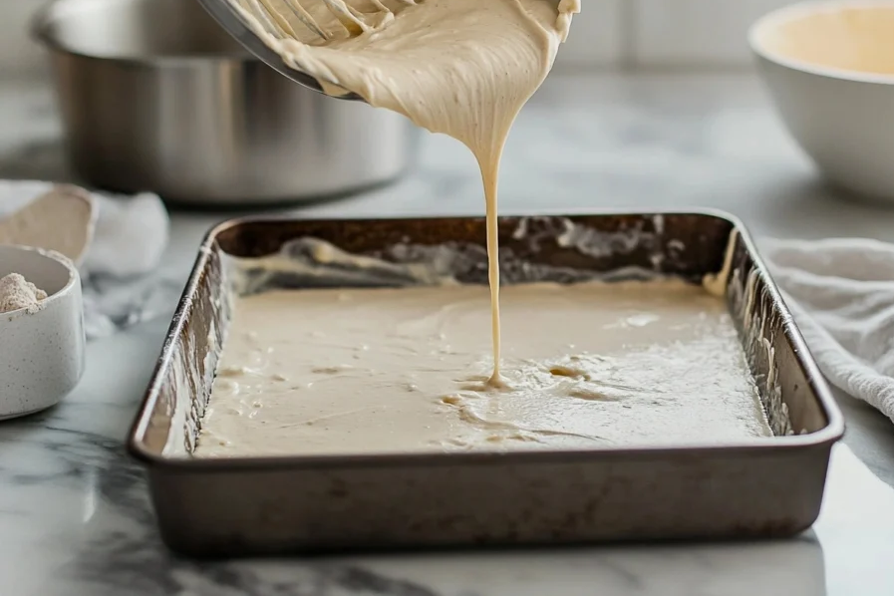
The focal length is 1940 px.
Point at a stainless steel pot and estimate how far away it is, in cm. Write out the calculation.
Pixel: (200, 109)
Edges: (35, 32), (393, 178)
Size in the image = sqrt((393 - 35)^2 + (178 - 32)^2) = 387 px
Real size ≈ 18.4 cm
Distance = focal length * real size / size in the image = 1940 * 18.4 / 387 = 92.2 cm
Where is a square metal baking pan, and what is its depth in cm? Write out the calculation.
Pixel: (490, 477)
Edges: (133, 437), (832, 396)
Size in the image = sqrt((832 - 133)^2 + (437 - 396)^2) = 700 px
Real size ≈ 23.7 cm
Distance = focal length * real size / size in the image = 1940 * 23.7 / 700 = 65.7 cm
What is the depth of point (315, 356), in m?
0.79
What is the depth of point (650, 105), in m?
1.11
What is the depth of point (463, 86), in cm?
74.5
